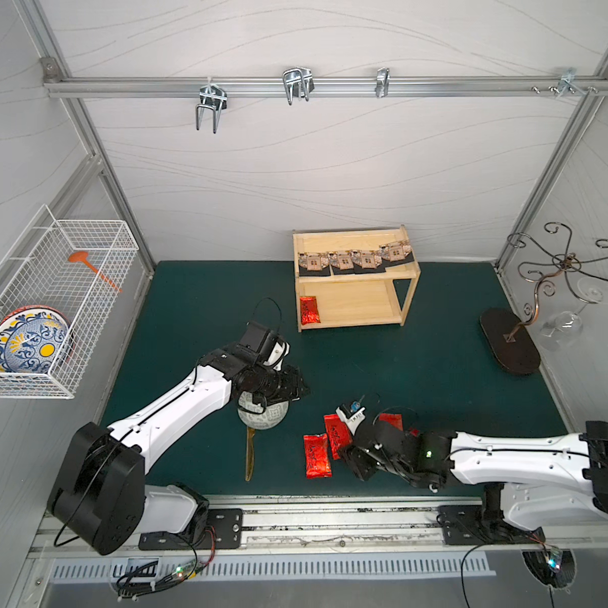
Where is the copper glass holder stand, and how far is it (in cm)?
(512, 339), 102.6 cm
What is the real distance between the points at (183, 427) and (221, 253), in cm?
80.7
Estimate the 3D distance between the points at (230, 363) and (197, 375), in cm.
6.6
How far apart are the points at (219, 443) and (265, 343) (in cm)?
33.3
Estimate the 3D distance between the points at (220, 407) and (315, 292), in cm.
60.6
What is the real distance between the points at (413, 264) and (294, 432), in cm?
50.1
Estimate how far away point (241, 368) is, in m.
0.604
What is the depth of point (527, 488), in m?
0.605
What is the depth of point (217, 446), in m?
0.857
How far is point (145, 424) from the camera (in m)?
0.469
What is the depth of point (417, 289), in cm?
95.1
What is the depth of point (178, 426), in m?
0.498
